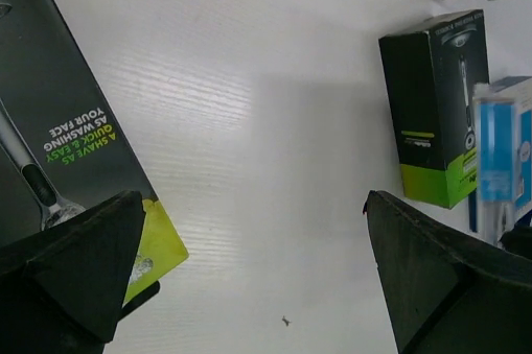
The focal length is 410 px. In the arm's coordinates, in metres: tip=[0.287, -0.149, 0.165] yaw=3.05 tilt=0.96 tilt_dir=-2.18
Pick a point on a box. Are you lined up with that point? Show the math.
Box: at (436, 61)
Where the gripper would land, going straight down: (130, 159)
Offset right in the picture ≈ 0.257 m
Offset up in the picture ≈ 0.076 m
Picture right, in the arm's axes = (cos(yaw), sin(yaw)) = (cos(3.05), sin(3.05)) = (-0.996, 0.091)
Picture up, in the arm's axes = (-sin(yaw), cos(yaw)) = (-0.091, -0.996)
Move = offset right × picture right + offset up × picture up = 0.257 × (-0.996, 0.091) + 0.076 × (-0.091, -0.996) = (-0.263, -0.052) m
Goal = tip + move = (0.287, -0.149) + (-0.263, -0.052) = (0.024, -0.201) m
Length of the move = √((-0.263)² + (-0.052)²) = 0.268 m
Lined up (within 0.02 m)? 0.268 ≥ 0.02, so no
